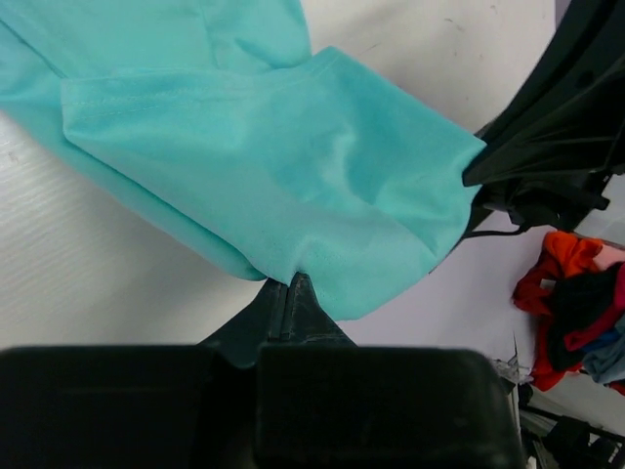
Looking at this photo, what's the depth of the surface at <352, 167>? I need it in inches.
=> Approx. 9.7 in.
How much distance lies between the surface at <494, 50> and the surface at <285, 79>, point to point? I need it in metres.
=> Approx. 0.335 m.
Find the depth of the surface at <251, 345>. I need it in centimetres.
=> Approx. 7.9 cm.
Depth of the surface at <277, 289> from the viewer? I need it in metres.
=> Approx. 0.121 m.
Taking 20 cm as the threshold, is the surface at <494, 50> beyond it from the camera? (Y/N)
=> Y.
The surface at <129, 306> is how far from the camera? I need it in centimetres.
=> Approx. 28.3 cm.
